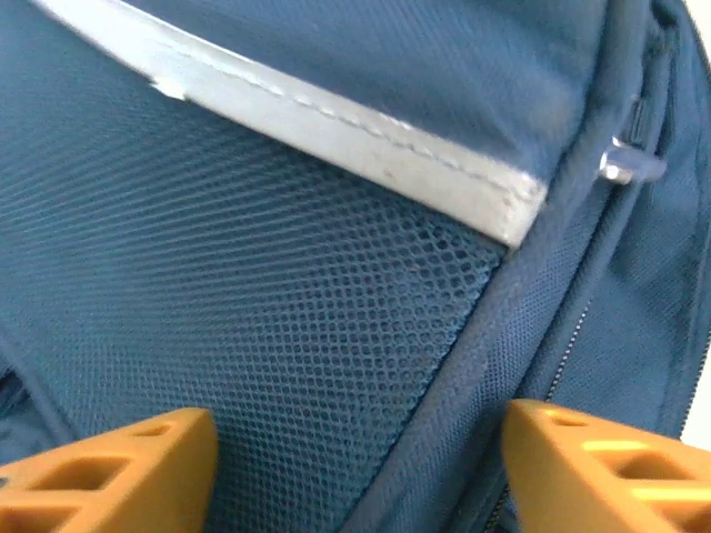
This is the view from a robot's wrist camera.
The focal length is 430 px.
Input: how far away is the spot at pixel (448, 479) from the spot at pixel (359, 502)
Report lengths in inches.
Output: 0.8
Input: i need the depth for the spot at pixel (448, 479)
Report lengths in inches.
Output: 3.6
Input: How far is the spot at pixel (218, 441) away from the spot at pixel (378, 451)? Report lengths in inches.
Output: 1.5
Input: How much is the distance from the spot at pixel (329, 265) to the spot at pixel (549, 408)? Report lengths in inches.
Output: 2.1
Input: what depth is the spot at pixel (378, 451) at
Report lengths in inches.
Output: 3.4
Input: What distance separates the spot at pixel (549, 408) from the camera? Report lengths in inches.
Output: 3.3
